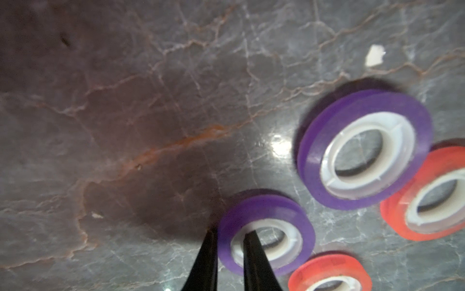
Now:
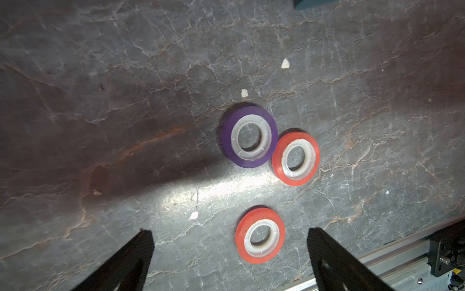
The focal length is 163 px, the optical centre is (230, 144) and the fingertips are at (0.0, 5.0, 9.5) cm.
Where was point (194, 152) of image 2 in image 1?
[244, 171]
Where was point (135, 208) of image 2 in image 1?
[151, 237]
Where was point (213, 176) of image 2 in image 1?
[272, 214]
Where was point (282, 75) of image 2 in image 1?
out of view
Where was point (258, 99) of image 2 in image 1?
[402, 73]
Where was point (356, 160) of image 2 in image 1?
out of view
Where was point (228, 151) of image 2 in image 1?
[308, 176]
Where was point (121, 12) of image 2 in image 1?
out of view
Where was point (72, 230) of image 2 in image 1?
[76, 251]
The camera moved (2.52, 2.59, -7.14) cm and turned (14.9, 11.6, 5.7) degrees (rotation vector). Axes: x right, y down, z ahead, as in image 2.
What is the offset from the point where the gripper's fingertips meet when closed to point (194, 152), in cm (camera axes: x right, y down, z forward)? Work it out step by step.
In image 1: (244, 171)
Lens distortion: small
Corrected for the turn = (244, 171) rotated by (-14.9, -11.6, -5.7) degrees = (216, 218)
Disparity in y = 218 - 152 = 66 px
Pixels from centre = 218 - 144 = 74 px
Depth = (focal length · move down - pixels from centre · move ahead) / disparity = (163 · 2.59 - 74 · (-7.14)) / 66 = (422.17 - (-528.36)) / 66 = 950.53 / 66 = 14.4 cm
Right of the camera = (x - centre x) · depth / focal length = (194 - 230) · 14.4 / 163 = -3.2 cm
Down from the camera = (y - centre y) · depth / focal length = (152 - 144) · 14.4 / 163 = 0.7 cm
Offset = (right, down, depth) - fingertips = (-3.2, 0.7, 14.4) - (0.0, 5.0, 9.5) = (-3.2, -4.3, 4.9) cm
If I closed now, would that point be between the fingertips? no
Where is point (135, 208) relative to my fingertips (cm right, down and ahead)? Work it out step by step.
In image 1: (151, 237)
Lens distortion: small
Corrected for the turn = (151, 237) rotated by (-14.9, -11.6, -5.7) degrees = (94, 340)
Disparity in y = 340 - 208 = 132 px
Pixels from centre = 340 - 144 = 196 px
Depth = (focal length · move down - pixels from centre · move ahead) / disparity = (163 · 2.59 - 196 · (-7.14)) / 132 = (422.17 - (-1399.44)) / 132 = 1821.61 / 132 = 13.8 cm
Right of the camera ≈ -8.1 cm
Down from the camera ≈ 5.1 cm
Offset = (right, down, depth) - fingertips = (-8.1, 5.1, 13.8) - (0.0, 5.0, 9.5) = (-8.1, 0.1, 4.3) cm
If I closed now, would that point be between the fingertips? no
